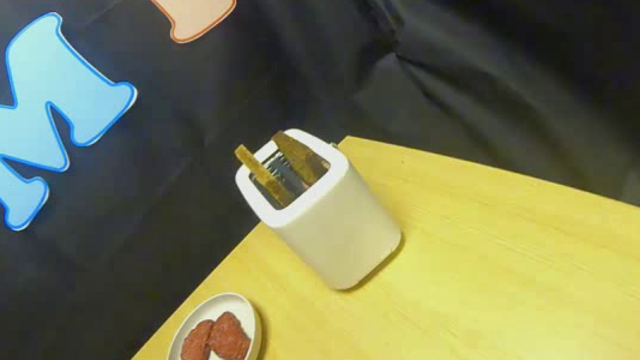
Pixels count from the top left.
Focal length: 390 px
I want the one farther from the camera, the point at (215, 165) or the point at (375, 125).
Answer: the point at (375, 125)
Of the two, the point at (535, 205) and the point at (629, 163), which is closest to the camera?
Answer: the point at (535, 205)
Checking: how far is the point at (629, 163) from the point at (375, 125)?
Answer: 0.623 meters
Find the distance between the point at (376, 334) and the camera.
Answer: 0.409 meters
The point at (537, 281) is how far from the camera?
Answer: 0.344 meters
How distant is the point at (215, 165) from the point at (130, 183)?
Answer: 0.178 meters
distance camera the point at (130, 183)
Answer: 0.676 meters
